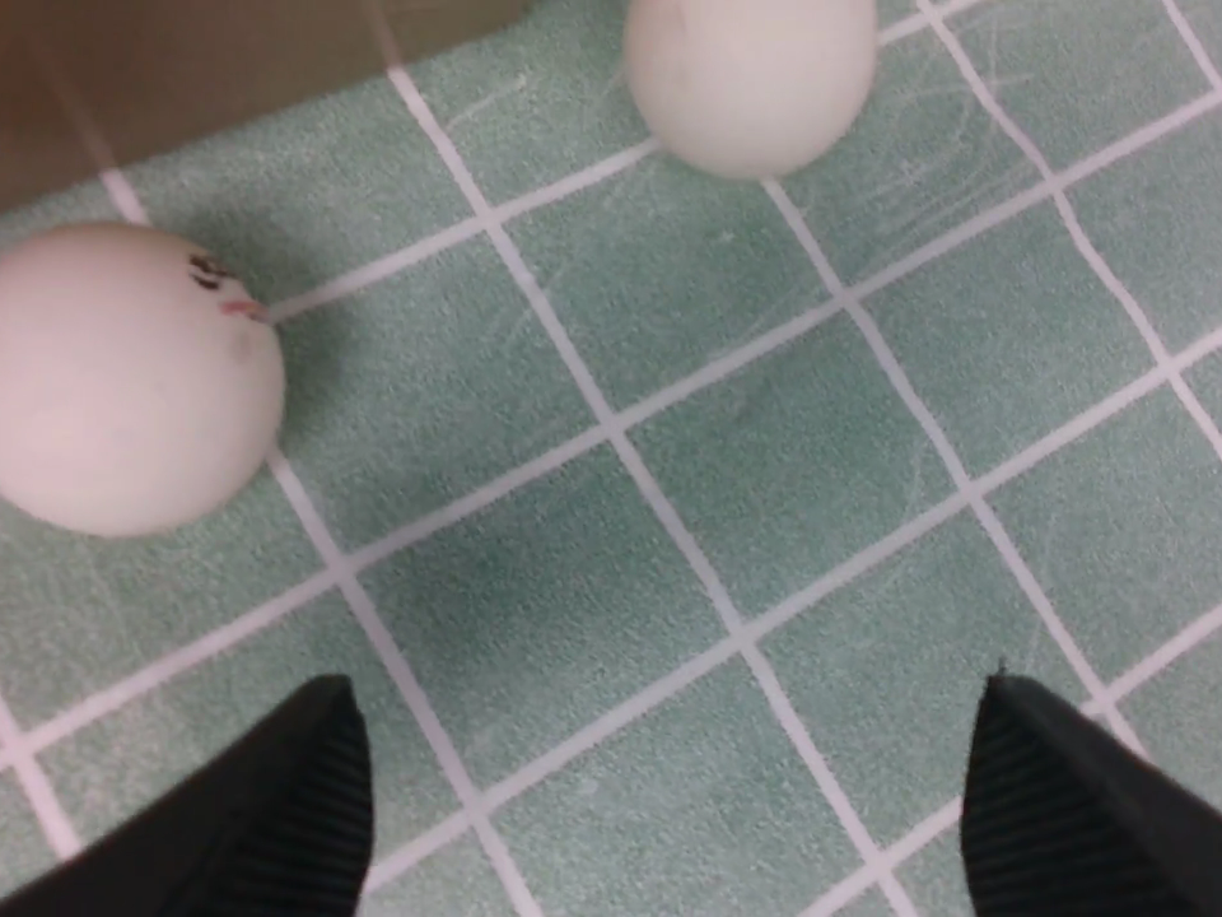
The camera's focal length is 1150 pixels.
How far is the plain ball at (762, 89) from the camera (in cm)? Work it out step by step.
Actual size ≈ 3.8 cm
Edges: (630, 89), (870, 89)
Apparent size = 870 − 630 = 240 px
Distance from the camera = focal length × actual size ÷ apparent size = 1150 × 3.8 ÷ 240 = 18.2 cm
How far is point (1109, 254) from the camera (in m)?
0.212
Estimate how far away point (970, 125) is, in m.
0.214
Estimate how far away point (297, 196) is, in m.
0.181
